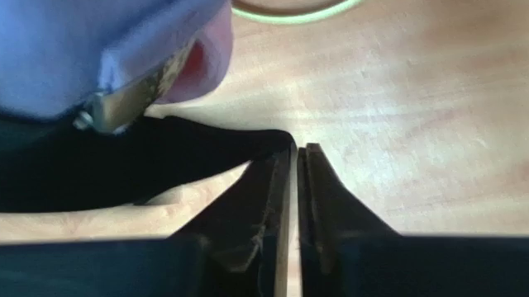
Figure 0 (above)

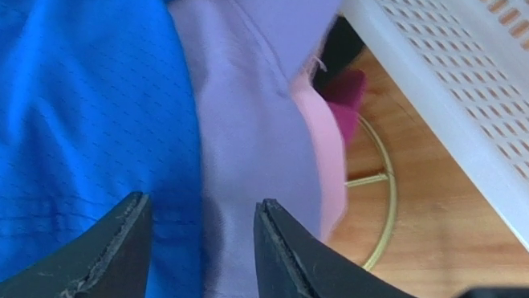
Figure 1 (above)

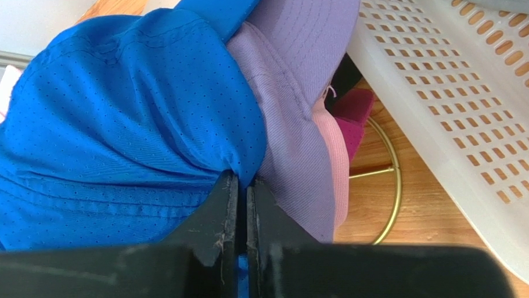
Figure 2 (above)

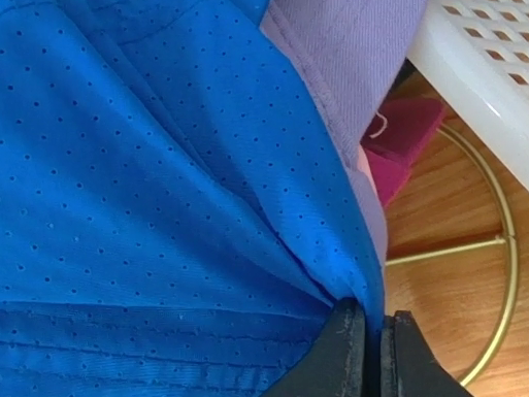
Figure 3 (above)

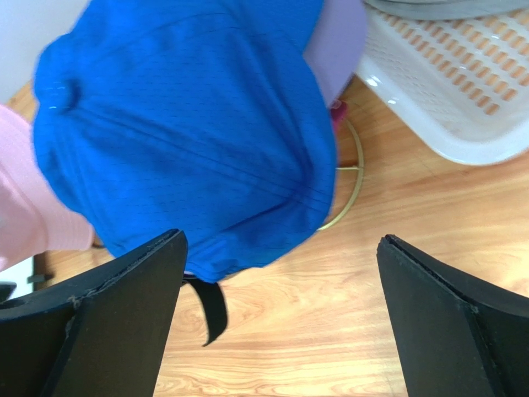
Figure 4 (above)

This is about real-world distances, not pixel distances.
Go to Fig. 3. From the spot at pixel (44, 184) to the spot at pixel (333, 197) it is 6cm.
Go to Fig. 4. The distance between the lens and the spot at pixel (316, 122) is 20cm.
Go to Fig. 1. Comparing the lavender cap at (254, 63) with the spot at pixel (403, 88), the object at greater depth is the spot at pixel (403, 88).
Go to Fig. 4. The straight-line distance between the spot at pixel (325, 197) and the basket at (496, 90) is 20cm.
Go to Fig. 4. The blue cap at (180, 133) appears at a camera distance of 20cm.
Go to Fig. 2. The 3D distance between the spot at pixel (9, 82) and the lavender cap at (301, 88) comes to 47cm.
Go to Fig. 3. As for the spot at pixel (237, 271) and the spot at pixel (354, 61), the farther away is the spot at pixel (354, 61).
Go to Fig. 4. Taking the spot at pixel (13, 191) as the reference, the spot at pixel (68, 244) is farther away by 8cm.
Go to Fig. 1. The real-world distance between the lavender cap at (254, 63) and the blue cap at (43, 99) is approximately 7cm.
